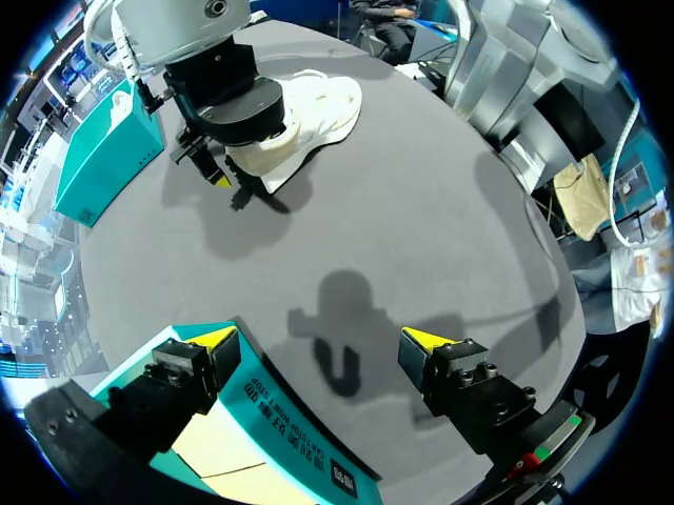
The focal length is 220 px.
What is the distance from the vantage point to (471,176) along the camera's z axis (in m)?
0.35

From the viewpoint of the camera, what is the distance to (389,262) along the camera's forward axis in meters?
0.30

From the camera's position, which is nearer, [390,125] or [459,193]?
[459,193]

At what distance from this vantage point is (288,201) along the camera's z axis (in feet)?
1.07

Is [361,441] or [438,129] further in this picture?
[438,129]

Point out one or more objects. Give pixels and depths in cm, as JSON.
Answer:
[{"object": "shoe", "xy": [311, 106], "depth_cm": 26.9}]

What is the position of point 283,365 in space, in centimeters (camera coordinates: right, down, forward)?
(-6.3, 15.3, 26.9)

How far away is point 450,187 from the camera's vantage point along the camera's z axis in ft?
1.11

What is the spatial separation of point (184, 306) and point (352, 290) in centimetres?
25.5

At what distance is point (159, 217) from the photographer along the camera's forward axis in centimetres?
31.8

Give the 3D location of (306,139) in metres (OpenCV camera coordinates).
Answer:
(-0.034, -0.166, 0.298)

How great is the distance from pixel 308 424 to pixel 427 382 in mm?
252

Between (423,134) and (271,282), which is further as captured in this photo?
(423,134)

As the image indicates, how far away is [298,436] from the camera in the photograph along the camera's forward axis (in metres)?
0.19

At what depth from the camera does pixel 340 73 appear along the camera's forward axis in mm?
414

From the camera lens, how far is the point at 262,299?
11.43 inches

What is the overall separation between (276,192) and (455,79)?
795 millimetres

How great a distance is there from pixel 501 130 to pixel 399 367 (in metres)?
0.88
